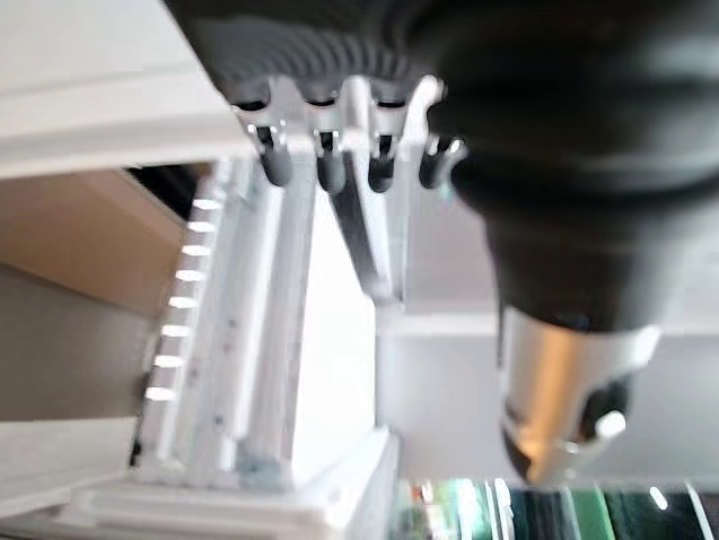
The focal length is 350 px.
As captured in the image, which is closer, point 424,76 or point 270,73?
point 424,76

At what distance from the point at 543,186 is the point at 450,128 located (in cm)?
1.9

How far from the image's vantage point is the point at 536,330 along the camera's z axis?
7.9cm

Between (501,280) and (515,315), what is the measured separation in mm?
10

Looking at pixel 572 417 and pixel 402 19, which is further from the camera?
pixel 572 417

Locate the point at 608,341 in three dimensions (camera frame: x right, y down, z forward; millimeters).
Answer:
(53, 15, 74)

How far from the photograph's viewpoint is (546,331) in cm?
7.8

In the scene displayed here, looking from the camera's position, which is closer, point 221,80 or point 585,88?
point 585,88

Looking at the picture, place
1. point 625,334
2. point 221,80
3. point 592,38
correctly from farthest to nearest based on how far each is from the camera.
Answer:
point 221,80
point 625,334
point 592,38

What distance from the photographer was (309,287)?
1.149 ft

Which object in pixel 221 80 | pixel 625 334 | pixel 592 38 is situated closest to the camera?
pixel 592 38

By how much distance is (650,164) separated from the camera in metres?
0.05

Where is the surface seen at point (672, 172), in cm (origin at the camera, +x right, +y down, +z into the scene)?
(4.5, -1.4, 5.1)

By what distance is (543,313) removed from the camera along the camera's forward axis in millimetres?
75

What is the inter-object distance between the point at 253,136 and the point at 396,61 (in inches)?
3.54

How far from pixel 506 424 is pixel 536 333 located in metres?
0.05

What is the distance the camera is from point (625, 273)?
62mm

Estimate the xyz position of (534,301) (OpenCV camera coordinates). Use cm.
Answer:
(3.7, 0.7, 7.4)

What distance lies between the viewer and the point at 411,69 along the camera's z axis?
66 millimetres

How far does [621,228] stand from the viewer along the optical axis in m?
0.06

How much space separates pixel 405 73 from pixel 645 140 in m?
0.04

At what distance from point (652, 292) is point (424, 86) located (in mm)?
164

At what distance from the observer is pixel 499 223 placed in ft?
0.22
